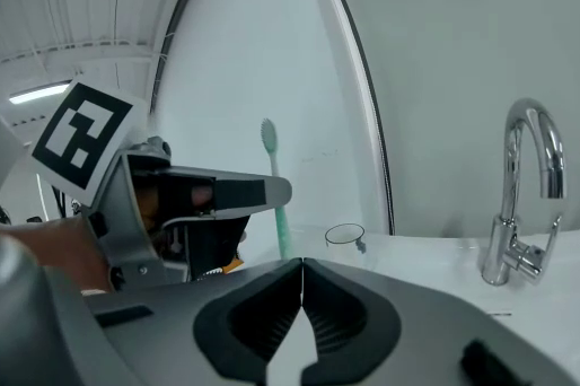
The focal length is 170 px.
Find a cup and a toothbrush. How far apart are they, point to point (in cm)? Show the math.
Cup: pixel (343, 237), depth ≈ 33.2 cm
Toothbrush: pixel (282, 233), depth ≈ 16.2 cm
Difference across the image ≈ 12.7 cm
Depth difference = 33.2 − 16.2 = 17.0 cm
Straight-line distance = √(difference across the image² + depth difference²) = √(12.7² + 17.0²) = 21.2 cm
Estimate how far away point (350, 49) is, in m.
0.427
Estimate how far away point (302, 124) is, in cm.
43.0
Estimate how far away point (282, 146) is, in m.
0.494
